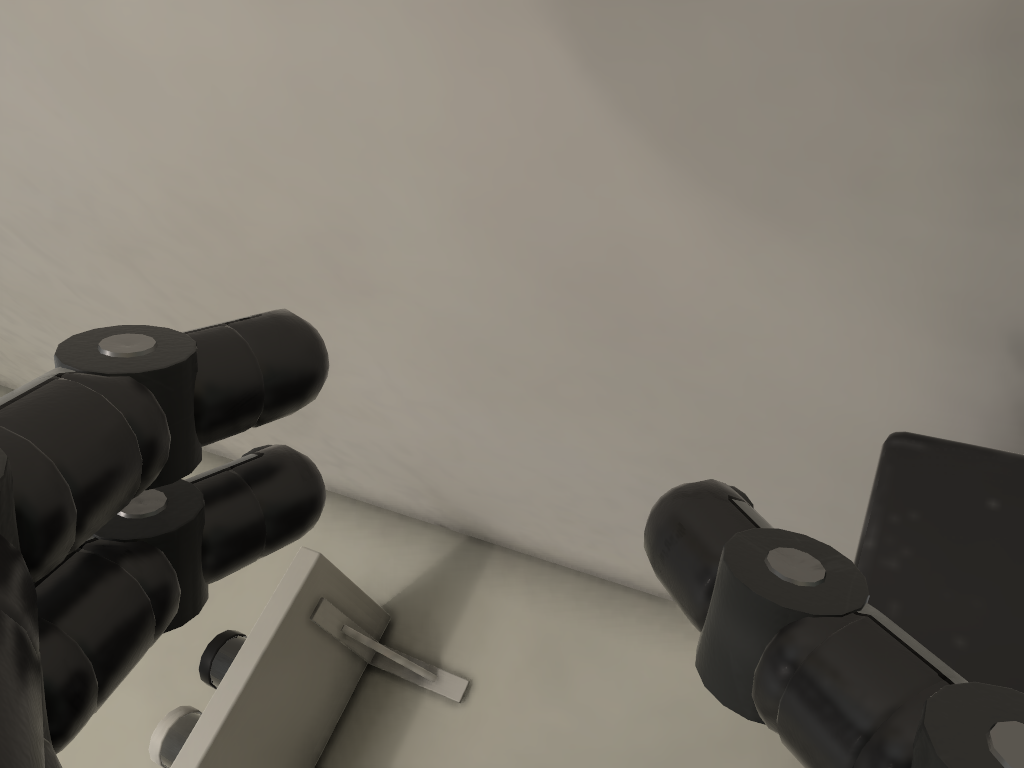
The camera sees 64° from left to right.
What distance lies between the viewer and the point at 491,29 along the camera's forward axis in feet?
0.75

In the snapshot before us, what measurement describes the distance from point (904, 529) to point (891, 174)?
0.09 meters

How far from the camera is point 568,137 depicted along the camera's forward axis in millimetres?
251

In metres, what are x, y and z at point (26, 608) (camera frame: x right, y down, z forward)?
(-0.039, 0.018, 0.065)

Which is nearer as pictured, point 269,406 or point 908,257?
point 269,406

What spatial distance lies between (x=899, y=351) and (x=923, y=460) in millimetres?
70

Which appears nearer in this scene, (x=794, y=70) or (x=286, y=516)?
(x=286, y=516)

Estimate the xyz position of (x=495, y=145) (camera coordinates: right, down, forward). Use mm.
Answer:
(-5, -79, 268)

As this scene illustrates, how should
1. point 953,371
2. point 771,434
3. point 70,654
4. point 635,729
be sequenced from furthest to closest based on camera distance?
point 635,729, point 771,434, point 953,371, point 70,654

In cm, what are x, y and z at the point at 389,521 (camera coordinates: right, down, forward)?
(-10.2, 11.5, 67.8)

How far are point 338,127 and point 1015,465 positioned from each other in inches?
9.37

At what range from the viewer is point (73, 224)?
469mm

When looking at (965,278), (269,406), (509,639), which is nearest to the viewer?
(269,406)

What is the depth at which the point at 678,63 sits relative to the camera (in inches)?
8.40

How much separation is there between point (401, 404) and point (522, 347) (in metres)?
0.14

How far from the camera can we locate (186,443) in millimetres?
103

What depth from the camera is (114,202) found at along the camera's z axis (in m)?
0.42

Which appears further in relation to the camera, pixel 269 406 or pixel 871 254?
pixel 871 254

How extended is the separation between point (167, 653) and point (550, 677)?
32.5cm

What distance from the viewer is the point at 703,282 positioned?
0.920ft

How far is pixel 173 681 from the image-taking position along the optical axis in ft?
2.12

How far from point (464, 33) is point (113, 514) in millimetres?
188

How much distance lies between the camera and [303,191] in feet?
1.11
